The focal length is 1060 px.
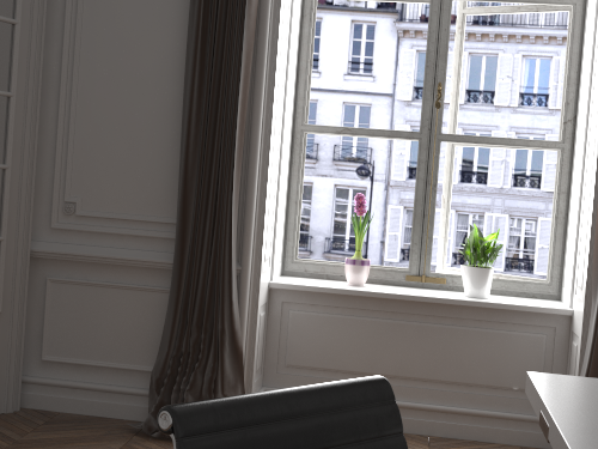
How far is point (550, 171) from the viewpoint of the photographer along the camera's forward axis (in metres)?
8.26

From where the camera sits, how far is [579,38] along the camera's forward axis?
5429mm

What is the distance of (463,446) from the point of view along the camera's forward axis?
16.8 ft

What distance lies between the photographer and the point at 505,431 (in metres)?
5.22

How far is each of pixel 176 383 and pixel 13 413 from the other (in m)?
0.82

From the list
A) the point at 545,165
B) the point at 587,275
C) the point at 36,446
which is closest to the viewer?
the point at 36,446

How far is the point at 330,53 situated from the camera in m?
8.40

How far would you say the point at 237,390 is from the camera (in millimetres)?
4873

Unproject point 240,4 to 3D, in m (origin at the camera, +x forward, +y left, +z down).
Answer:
(4.86, 0.27, -1.02)

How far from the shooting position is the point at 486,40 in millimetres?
8313

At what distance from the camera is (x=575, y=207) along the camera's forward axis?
5.25 metres

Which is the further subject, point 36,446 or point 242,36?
point 242,36

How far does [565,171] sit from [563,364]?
986mm

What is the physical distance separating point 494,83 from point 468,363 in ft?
11.9

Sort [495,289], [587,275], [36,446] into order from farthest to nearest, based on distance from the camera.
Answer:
1. [495,289]
2. [587,275]
3. [36,446]

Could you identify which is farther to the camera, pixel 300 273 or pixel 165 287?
pixel 300 273

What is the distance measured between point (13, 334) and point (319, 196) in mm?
3867

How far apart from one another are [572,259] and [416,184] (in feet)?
2.87

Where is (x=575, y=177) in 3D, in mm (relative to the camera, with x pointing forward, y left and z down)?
(5298, -1368, -232)

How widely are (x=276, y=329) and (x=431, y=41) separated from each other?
1.69 meters

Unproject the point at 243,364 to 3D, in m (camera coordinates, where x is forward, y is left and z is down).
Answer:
(4.92, 0.26, 0.65)

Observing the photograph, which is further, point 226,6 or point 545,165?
point 545,165

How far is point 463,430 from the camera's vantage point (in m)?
5.25
